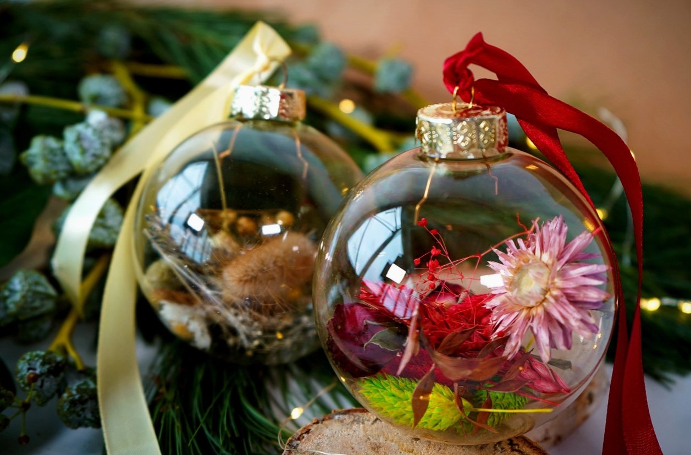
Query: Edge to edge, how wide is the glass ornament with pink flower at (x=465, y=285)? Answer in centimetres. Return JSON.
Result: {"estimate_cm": 8.2}
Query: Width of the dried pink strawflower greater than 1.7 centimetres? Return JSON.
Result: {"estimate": true}
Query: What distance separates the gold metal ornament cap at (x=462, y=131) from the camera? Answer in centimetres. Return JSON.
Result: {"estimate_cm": 25.6}
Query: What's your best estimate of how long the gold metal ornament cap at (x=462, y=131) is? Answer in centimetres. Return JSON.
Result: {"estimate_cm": 2.5}
